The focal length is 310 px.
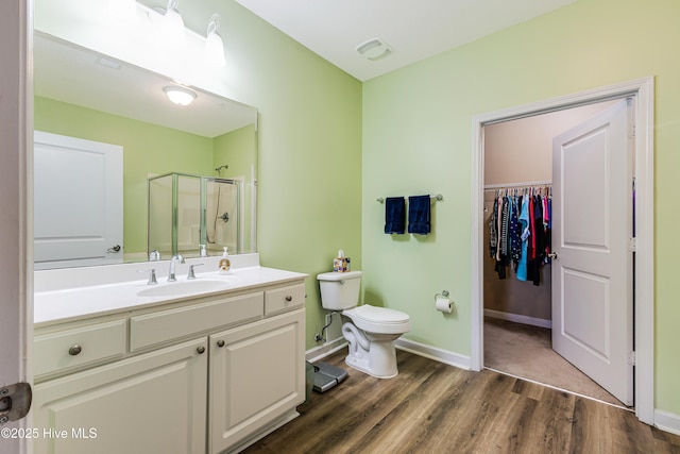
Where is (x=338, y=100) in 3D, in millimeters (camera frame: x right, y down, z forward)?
(-15, -1168, 2824)

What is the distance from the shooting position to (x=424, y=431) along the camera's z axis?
171cm

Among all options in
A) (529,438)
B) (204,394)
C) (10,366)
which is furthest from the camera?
(529,438)

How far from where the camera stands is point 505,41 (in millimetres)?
2287

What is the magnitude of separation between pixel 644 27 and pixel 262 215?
103 inches

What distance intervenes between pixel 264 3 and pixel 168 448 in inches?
99.5

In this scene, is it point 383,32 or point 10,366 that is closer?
point 10,366

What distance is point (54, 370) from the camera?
3.23 ft

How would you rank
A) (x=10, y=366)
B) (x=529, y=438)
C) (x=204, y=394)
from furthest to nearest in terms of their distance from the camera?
(x=529, y=438) > (x=204, y=394) > (x=10, y=366)

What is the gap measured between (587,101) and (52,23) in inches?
116

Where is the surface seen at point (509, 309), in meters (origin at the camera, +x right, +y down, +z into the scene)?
(2.01, 0.99, 3.63)

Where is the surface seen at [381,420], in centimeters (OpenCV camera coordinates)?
(25, 114, 180)

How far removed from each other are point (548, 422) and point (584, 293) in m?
1.00

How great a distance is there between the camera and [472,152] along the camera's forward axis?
7.90ft

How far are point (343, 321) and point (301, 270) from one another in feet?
2.40

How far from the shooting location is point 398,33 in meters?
2.34

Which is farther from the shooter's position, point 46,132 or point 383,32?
point 383,32

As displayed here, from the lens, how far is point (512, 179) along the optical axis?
355 centimetres

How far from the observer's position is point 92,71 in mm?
1507

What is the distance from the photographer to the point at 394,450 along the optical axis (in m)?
1.57

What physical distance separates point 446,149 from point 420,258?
96 centimetres

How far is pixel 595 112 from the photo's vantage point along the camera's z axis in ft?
9.45

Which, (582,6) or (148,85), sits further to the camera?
(582,6)
